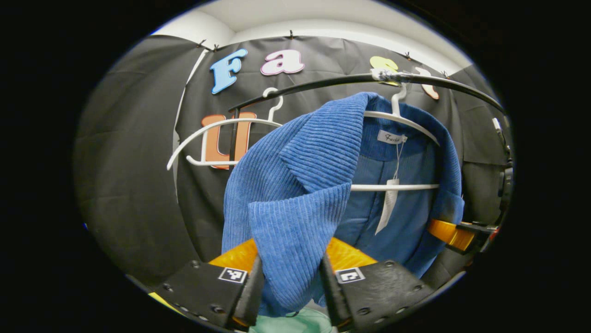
(1) How much farther into the scene does the black rail seen at [323, 83] lie than the blue garment seen at [295, 185] (cm)?
Solution: 8.2 centimetres.
(2) Find the difference in distance from the camera, the point at [307, 143] versus the point at [296, 243]. I need it in cm.
Solution: 2.2 centimetres.
(3) What's the distance to the point at [289, 156] from the camera position (cm)?
Solution: 11.5 centimetres.
(4) Work out how far the point at [234, 102] is from the camera's viewpoint. I need it in cm.
Solution: 61.0 centimetres.
(5) Camera distance of the point at [334, 118] (cm)?
Solution: 10.7 centimetres.
(6) Is it the point at [301, 66] or the point at [287, 131] that's closer to the camera?
Solution: The point at [287, 131].
(7) Next, the distance between the black rail seen at [323, 83] and the point at [296, 243]. I need it in cm.
Solution: 24.6 centimetres.
